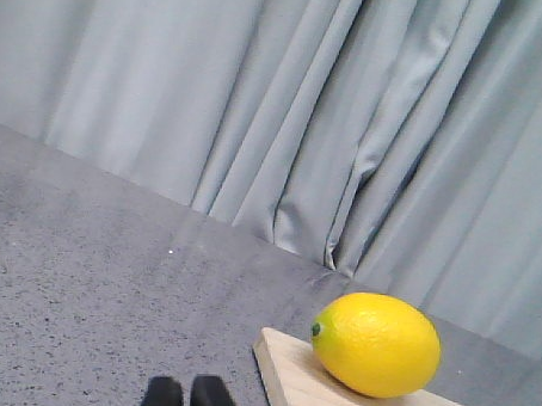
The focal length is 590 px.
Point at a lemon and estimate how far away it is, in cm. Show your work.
Position in the image: (375, 344)
Opposite edges: (318, 315), (435, 374)
Size in the image = √((435 − 318)² + (374 − 315)²) = 131 px
True size ≈ 8.2 cm
Distance = focal length × true size ÷ size in the image = 590 × 8.2 ÷ 131 = 36.9 cm
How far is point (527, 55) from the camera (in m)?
0.679
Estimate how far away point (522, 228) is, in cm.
77.5
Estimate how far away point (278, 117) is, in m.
0.703
